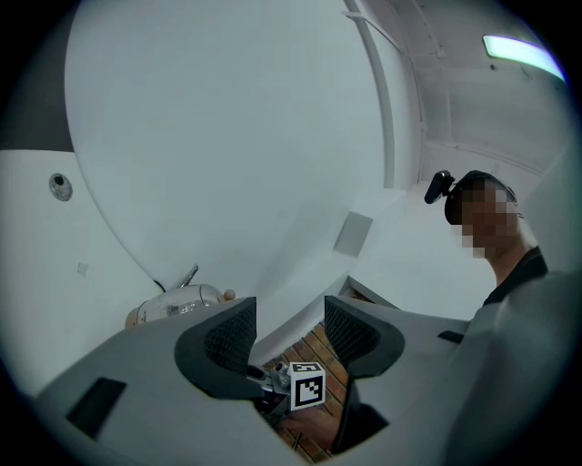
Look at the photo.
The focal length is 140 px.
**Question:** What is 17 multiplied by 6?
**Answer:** 102

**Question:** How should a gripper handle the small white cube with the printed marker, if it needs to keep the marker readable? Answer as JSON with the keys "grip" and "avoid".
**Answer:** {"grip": "hold it gently by faces without the marker you need to read", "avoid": "covering or scratching the printed marker"}

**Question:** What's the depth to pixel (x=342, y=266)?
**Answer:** 63.8 centimeters

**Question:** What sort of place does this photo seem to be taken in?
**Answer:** Indoors, in a room with white walls

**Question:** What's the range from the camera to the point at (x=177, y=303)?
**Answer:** 19.6 centimeters

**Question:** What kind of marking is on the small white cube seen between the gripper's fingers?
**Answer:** A black and white square marker

